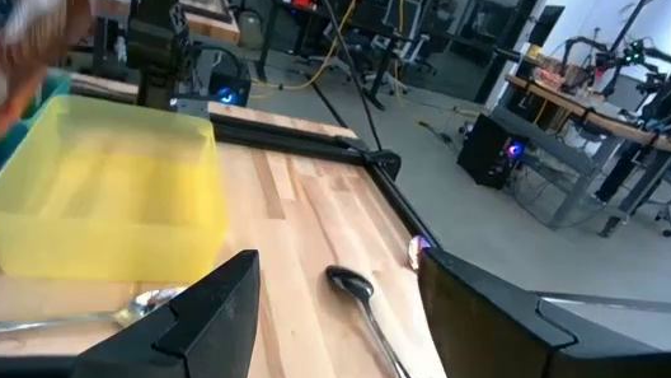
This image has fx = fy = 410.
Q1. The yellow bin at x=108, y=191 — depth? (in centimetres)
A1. 46 centimeters

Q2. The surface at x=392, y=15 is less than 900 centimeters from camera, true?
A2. yes

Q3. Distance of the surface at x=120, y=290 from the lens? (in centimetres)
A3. 34 centimeters

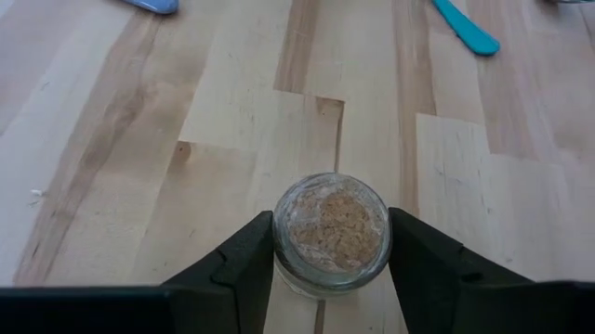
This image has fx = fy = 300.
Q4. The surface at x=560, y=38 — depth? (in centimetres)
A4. 22 centimeters

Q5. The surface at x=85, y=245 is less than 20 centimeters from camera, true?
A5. yes

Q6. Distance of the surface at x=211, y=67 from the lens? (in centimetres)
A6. 18 centimeters

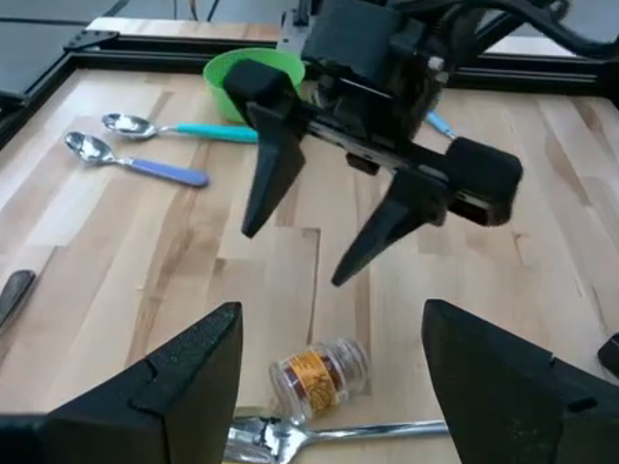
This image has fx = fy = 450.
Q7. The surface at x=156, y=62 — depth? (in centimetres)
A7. 61 centimeters

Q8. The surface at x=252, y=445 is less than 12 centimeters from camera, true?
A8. no

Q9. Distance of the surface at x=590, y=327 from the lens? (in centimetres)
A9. 35 centimeters

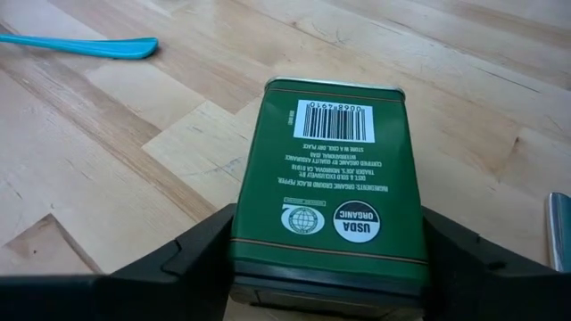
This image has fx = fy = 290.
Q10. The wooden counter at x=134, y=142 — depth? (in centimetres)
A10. 14 centimeters

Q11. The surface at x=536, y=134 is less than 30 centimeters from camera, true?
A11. yes

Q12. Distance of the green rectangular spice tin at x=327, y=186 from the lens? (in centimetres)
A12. 9 centimeters

